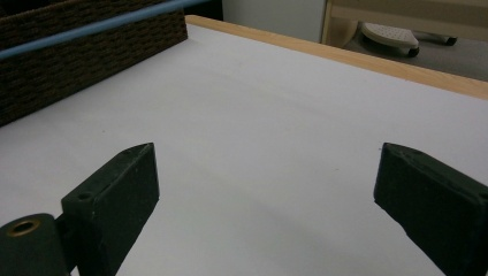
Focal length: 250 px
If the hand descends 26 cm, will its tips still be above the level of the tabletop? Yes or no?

No.

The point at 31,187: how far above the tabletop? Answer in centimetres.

It's 0 cm up.

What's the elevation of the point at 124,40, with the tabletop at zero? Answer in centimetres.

Its height is 5 cm.

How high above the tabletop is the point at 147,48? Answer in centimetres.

Its height is 2 cm.

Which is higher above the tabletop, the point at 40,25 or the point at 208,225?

It's the point at 40,25.

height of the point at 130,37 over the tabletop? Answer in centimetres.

It's 5 cm up.

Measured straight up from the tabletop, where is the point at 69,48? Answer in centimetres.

Its height is 7 cm.

